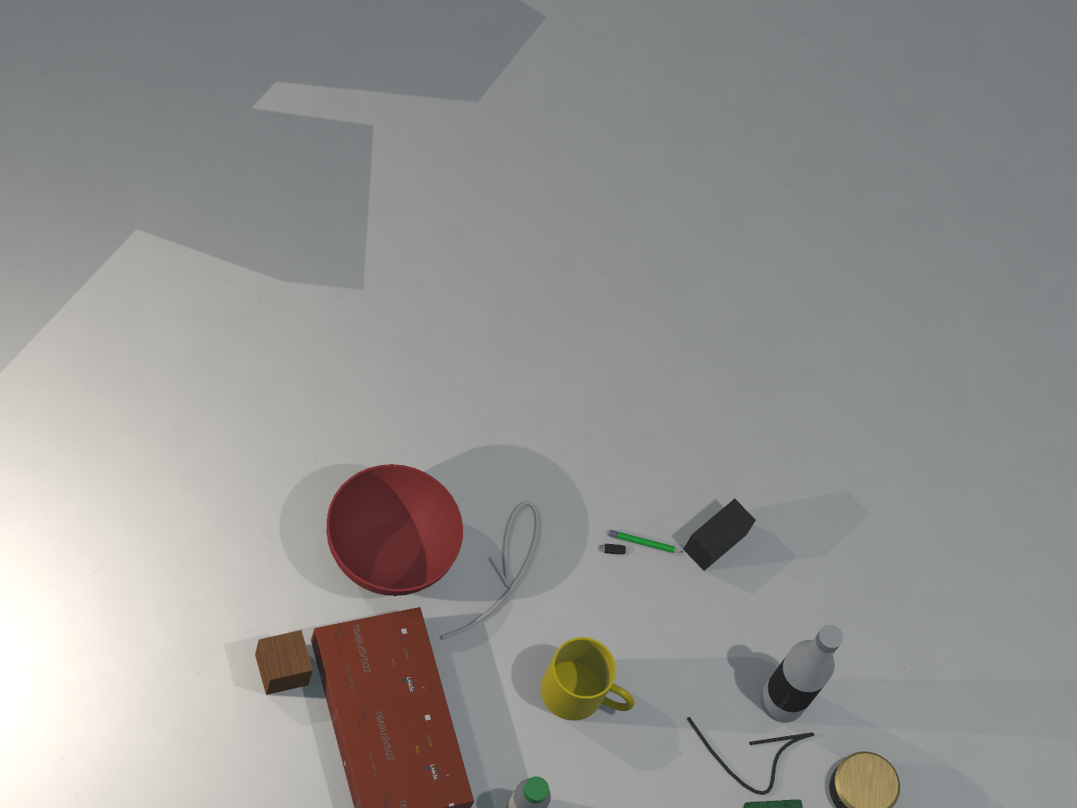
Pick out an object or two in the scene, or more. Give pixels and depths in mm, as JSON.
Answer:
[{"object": "plug", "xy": [613, 548], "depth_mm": 3693}]

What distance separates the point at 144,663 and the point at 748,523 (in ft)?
2.607

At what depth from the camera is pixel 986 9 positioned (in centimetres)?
418.0

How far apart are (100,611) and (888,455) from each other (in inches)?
42.19

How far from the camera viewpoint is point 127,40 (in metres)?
3.897

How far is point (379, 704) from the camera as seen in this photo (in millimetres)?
3503

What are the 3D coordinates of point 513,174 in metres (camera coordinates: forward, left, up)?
(3.915, 0.034, 0.315)

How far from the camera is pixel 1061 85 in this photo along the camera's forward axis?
4144 millimetres

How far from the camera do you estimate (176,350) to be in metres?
3.709

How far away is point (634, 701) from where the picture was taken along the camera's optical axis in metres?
3.550

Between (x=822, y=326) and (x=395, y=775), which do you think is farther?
(x=822, y=326)

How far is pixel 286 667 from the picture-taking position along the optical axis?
3.492m

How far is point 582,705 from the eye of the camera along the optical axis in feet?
11.598

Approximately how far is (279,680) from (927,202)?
3.894 ft

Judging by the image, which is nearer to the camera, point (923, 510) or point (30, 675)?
point (30, 675)

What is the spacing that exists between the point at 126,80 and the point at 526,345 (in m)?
0.656

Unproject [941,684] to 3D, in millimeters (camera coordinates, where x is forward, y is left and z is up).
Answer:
(3699, -523, -364)
